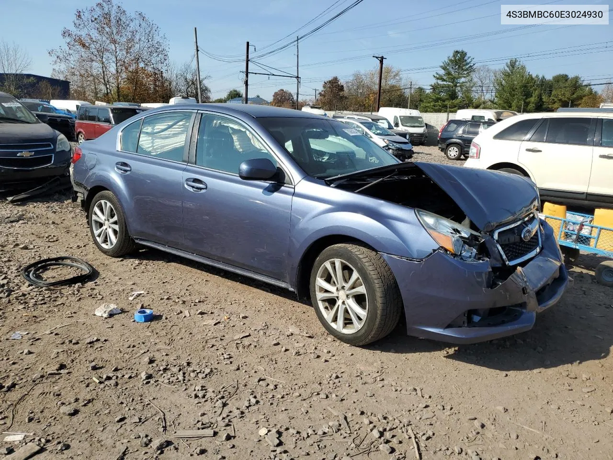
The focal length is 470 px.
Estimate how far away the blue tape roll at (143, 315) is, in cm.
378.5
